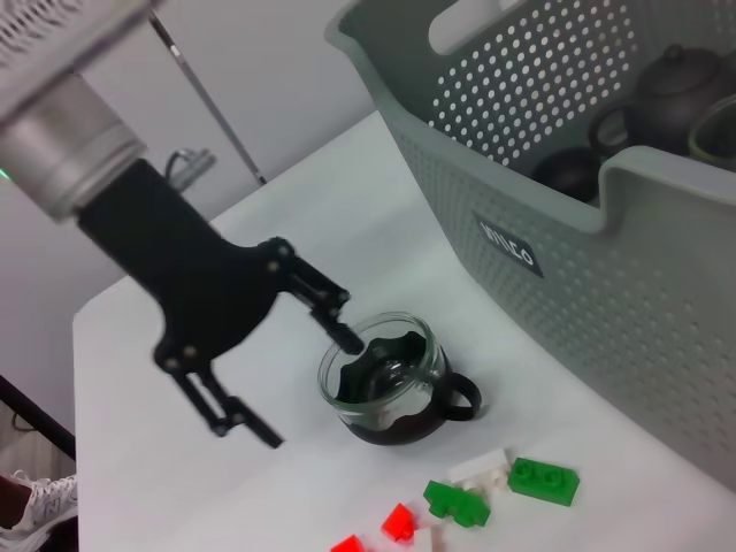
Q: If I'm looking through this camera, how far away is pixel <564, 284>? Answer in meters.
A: I'd estimate 0.305 m.
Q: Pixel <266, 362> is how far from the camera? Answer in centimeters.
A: Approximately 53.4 cm.
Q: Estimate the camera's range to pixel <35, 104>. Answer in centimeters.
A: Approximately 29.8 cm.
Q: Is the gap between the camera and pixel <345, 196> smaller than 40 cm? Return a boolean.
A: false
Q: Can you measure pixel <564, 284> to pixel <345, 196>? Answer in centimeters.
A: Close to 38.9 cm.
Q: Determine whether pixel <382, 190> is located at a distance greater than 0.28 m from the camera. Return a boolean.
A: true
